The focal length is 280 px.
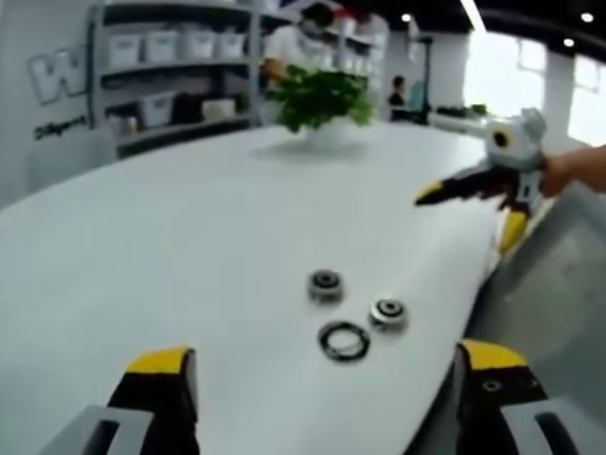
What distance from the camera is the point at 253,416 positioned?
19.1 cm

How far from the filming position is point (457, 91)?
12.939 feet

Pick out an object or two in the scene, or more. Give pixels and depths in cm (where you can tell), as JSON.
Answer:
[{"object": "rings", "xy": [345, 338]}, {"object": "wheels", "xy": [326, 285], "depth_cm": 31.4}]

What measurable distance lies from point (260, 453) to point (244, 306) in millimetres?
171

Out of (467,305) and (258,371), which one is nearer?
(258,371)

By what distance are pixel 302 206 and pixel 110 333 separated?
402 millimetres

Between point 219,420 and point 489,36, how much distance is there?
5.630 meters

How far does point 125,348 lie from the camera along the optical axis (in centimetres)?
23.7

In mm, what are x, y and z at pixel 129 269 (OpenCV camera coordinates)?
(-258, 64, 356)

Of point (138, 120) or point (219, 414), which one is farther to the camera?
point (138, 120)

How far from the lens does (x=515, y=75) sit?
3.168 meters

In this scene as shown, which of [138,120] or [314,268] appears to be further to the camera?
[138,120]

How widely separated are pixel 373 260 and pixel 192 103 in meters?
2.346

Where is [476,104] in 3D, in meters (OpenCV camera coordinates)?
(2.455, -1.750, 3.163)

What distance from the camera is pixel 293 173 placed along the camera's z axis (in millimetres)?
724

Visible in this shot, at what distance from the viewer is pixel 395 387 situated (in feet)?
0.697

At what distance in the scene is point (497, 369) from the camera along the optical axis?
0.072 meters

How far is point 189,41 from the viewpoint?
1721 mm
